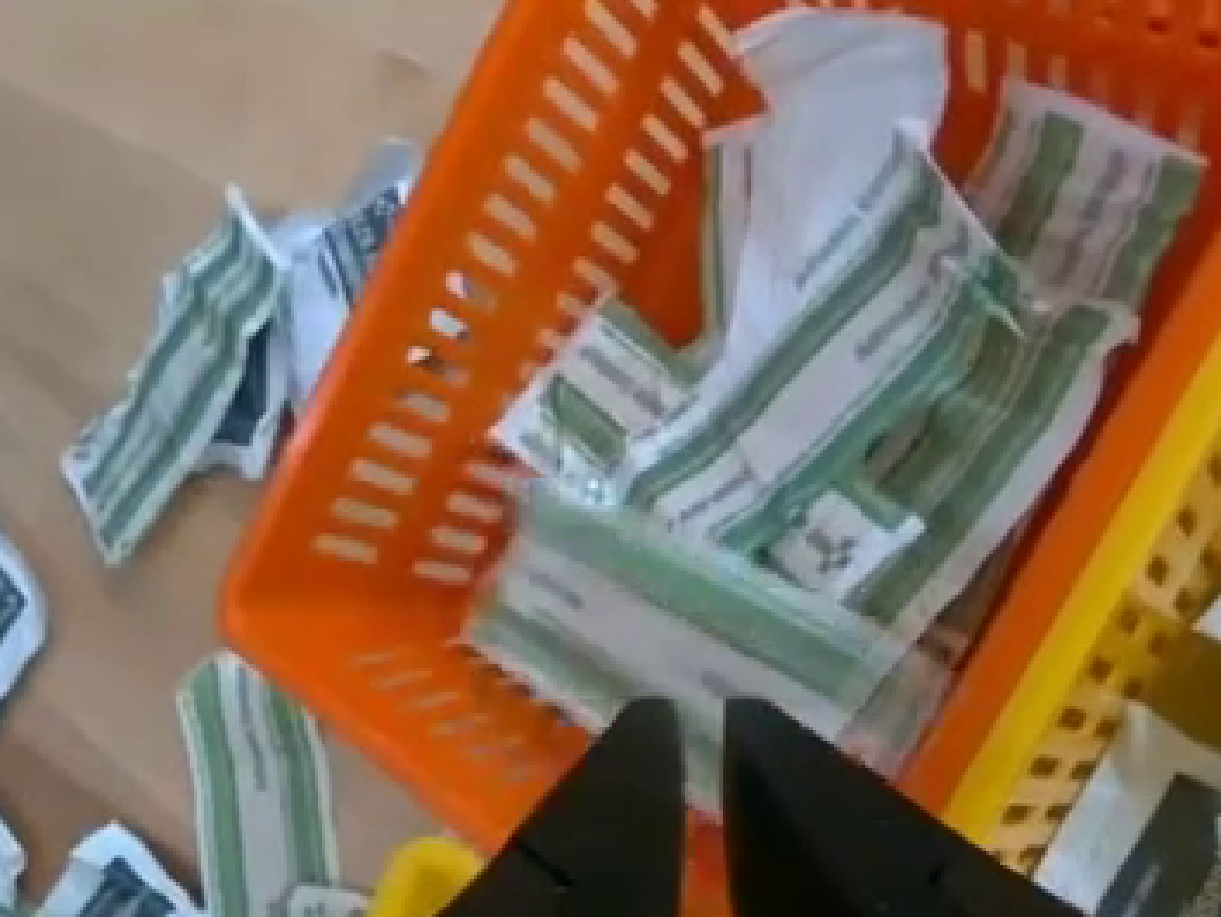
A crop window is centered on the green-and-white strip packet at (x=1087, y=185). To re-center it on the green-striped packet at (x=257, y=752), which way should it slide, right or left?
[A] left [B] right
=> A
To crop this photo so the green-and-white strip packet at (x=1087, y=185) stays in but the green-striped packet at (x=257, y=752) is cut off, which side should I trim from, right or left?
[A] left [B] right
=> A
With a dark bar growing down from the image's top, would the green-striped packet at (x=257, y=752) stay uncovered longer than the green-and-white strip packet at (x=1087, y=185)?
[A] yes [B] no
=> A
If a horizontal line sweeps up the photo from its bottom edge, which would it touch first, the green-and-white strip packet at (x=1087, y=185) or the green-striped packet at (x=257, y=752)?
[A] the green-and-white strip packet [B] the green-striped packet
=> B
